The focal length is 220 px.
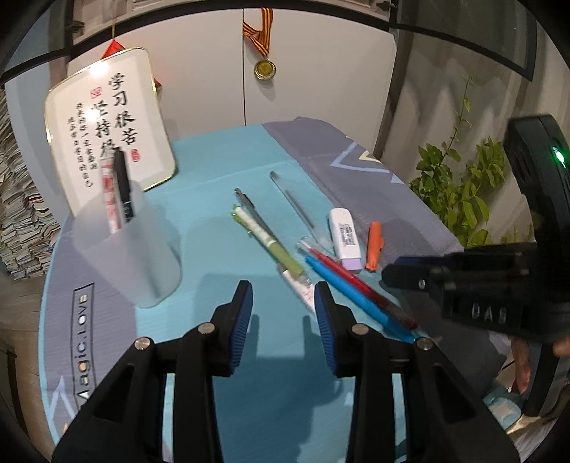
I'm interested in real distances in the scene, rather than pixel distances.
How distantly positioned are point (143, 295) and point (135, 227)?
0.07 metres

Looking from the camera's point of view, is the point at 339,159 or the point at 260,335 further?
the point at 339,159

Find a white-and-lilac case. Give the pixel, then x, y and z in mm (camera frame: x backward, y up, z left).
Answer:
(343, 235), at (-221, -4, -60)

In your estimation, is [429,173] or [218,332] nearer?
[218,332]

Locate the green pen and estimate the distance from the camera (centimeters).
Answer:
(274, 245), 20.8 centimeters

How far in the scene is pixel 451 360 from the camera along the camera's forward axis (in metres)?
0.14

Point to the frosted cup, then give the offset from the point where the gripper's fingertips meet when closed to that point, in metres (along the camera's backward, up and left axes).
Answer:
(142,249), offset (-0.004, 0.023, 0.105)

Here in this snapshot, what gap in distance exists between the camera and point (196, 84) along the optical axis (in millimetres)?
457

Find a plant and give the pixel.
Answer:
(460,185)

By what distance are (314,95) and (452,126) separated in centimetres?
47.7

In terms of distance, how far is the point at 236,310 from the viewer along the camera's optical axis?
91 millimetres

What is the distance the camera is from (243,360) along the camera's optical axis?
150mm

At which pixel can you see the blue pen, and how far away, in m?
(357, 296), 0.185 m

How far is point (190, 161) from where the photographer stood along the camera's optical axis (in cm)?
33.4

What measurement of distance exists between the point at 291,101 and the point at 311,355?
67.0 centimetres

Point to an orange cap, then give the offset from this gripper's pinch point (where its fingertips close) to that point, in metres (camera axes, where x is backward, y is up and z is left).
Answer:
(373, 245), offset (-0.092, 0.021, -0.095)

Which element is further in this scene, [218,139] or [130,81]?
[218,139]

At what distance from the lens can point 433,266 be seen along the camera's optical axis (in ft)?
0.41

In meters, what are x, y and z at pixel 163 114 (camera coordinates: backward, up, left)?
(-0.480, 0.334, 0.347)

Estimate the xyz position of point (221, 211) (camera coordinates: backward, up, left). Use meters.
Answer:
(-0.259, 0.026, 0.079)

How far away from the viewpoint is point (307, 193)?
28.7 centimetres

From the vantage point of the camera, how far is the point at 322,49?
0.48 meters

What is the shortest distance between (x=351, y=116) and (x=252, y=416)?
2.794 feet
